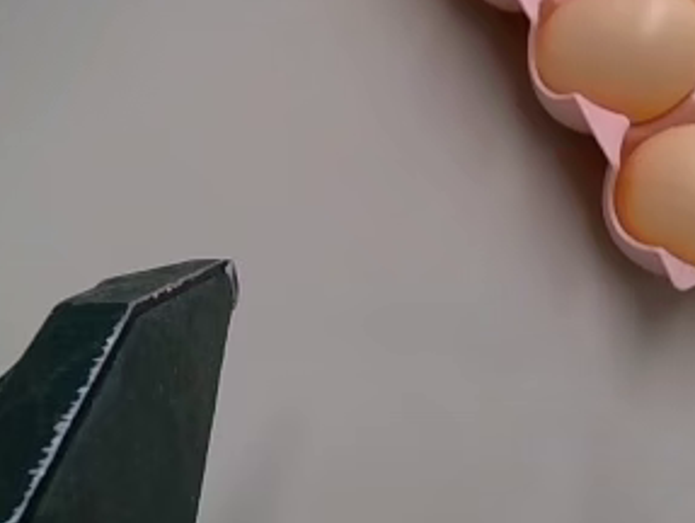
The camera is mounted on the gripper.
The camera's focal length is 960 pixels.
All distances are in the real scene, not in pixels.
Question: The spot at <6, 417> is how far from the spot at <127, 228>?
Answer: 15.8 cm

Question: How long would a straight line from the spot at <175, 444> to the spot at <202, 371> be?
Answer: 1.1 cm

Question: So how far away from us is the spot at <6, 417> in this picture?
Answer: 6.7 cm

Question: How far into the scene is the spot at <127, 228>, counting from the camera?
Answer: 22.2 cm

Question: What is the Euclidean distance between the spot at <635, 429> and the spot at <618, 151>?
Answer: 6.9 cm

